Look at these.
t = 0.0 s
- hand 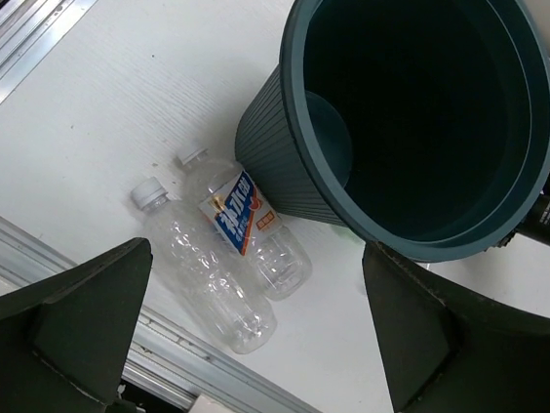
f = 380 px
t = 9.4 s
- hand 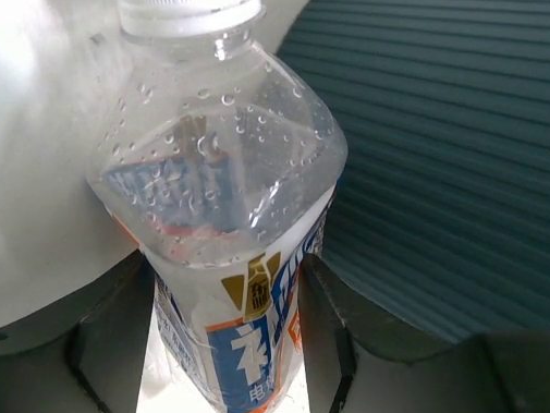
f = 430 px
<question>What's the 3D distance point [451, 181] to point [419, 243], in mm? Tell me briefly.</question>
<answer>A string stretched from point [451, 181] to point [419, 243] would measure 23 mm.</answer>
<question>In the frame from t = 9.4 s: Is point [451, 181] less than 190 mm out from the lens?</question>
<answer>Yep.</answer>
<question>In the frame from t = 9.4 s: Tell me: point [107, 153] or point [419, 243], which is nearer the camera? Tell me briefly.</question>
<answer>Between point [107, 153] and point [419, 243], the one closer to the camera is point [107, 153].</answer>
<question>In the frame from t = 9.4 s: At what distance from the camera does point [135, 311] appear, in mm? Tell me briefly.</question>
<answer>Looking through the camera, point [135, 311] is about 117 mm away.</answer>
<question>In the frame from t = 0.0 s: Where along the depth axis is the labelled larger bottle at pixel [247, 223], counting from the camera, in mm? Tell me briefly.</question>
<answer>The labelled larger bottle at pixel [247, 223] is at a depth of 398 mm.</answer>
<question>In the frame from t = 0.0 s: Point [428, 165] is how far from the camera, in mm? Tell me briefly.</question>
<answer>Point [428, 165] appears at a camera distance of 391 mm.</answer>
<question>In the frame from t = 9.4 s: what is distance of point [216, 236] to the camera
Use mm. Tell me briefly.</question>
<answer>The camera sees point [216, 236] at a depth of 108 mm.</answer>
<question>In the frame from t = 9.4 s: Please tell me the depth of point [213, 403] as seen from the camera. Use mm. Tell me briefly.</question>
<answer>The camera sees point [213, 403] at a depth of 136 mm.</answer>
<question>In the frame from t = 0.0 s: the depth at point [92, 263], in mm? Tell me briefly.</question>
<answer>Measured from the camera, point [92, 263] is 115 mm away.</answer>
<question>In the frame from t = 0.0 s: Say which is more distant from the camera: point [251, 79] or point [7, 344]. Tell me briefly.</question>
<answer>Between point [251, 79] and point [7, 344], the object deeper in the scene is point [251, 79].</answer>
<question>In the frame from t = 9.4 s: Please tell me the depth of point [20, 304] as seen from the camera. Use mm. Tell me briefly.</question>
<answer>The camera sees point [20, 304] at a depth of 121 mm.</answer>
